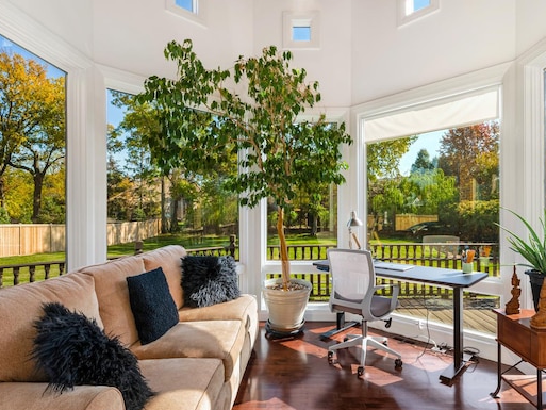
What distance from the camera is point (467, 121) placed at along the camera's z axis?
3.36 m

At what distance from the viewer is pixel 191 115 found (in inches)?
138

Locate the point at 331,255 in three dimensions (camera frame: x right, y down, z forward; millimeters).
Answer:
(531, 452, 3093)

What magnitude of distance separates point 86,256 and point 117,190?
69 centimetres

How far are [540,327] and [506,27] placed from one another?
2562 millimetres

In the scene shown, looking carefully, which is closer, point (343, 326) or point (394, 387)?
point (394, 387)

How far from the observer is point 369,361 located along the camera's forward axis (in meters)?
3.04

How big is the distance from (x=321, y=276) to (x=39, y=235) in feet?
9.68

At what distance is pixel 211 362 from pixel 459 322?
6.67ft

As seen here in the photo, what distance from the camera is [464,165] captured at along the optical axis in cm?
340

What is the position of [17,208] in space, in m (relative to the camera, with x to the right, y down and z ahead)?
(-1.79, 0.03, 2.62)

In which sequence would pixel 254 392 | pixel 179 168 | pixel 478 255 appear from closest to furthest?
pixel 254 392 < pixel 478 255 < pixel 179 168

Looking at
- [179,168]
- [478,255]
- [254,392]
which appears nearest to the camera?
[254,392]

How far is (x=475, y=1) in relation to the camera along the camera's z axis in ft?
10.5

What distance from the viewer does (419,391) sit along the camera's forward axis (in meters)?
2.48

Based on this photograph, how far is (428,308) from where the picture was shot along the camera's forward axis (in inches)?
144

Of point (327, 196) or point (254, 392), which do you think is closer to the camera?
point (254, 392)

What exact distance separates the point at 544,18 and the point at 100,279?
3683 mm

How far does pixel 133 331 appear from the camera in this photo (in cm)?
227

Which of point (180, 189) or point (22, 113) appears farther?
point (180, 189)

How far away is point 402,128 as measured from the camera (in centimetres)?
388

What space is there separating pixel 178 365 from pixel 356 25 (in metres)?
4.06

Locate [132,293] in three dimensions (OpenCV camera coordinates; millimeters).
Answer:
(-892, 570, 2296)
